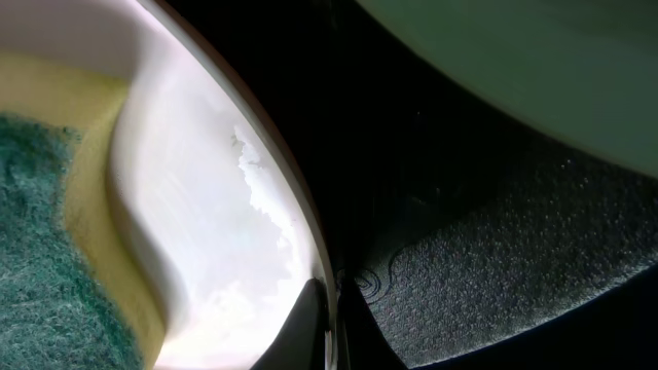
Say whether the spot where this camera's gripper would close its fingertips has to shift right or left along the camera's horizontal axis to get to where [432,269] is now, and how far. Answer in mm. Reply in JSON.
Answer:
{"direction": "right", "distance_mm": 29}

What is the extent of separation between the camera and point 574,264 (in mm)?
83

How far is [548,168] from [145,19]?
0.09 meters

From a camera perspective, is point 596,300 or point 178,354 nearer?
point 596,300

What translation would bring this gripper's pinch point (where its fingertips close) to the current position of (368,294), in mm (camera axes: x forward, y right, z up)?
(3, 13, 2)

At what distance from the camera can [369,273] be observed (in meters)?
0.09

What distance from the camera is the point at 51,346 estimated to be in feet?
0.34

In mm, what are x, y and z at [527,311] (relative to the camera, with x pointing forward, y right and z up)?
(92, 56, -36)

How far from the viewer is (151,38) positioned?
0.07 metres

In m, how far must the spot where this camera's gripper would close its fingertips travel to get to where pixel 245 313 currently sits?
0.03

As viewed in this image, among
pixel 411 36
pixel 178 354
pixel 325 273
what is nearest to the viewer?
pixel 411 36

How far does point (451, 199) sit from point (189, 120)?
0.213 feet

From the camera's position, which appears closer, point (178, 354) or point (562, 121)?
point (562, 121)

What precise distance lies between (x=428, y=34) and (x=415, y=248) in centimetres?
5.1

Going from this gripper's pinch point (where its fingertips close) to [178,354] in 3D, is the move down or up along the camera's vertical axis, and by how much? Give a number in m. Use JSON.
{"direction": "down", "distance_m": 0.027}

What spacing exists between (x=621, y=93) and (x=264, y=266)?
9.0 cm

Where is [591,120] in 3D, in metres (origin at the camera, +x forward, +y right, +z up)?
(0.065, 0.052, 0.012)

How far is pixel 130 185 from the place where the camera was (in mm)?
92

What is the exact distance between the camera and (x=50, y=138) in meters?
0.08

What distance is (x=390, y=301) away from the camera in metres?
0.10

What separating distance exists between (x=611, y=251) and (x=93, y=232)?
137mm

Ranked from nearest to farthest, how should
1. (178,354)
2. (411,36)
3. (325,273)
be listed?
1. (411,36)
2. (325,273)
3. (178,354)

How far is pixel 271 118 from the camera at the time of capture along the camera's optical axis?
0.249 feet

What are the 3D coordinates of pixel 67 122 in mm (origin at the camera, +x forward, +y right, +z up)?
(80, -63, 15)

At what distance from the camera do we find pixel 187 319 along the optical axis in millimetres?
111

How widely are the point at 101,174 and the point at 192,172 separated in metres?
0.03

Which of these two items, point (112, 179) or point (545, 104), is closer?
point (545, 104)
